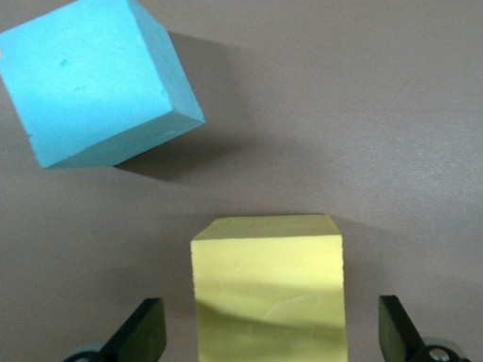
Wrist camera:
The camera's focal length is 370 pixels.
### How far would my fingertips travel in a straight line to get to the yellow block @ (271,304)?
Something like 0.012 meters.

